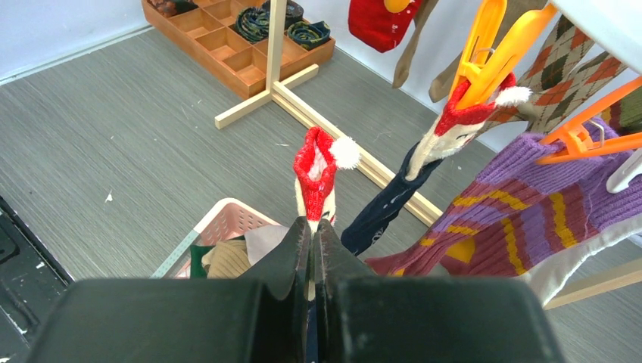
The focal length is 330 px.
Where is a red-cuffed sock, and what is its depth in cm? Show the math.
Location: (378, 26)
Endpoints: (348, 26), (408, 26)
Span in the image = 408 − 348 = 60 px
True span ≈ 8.8 cm
Depth = focal length × true span / span in the image = 330 × 8.8 / 60 = 48.4 cm
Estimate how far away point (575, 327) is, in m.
0.52
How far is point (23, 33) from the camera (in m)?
0.62
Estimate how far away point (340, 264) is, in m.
0.09
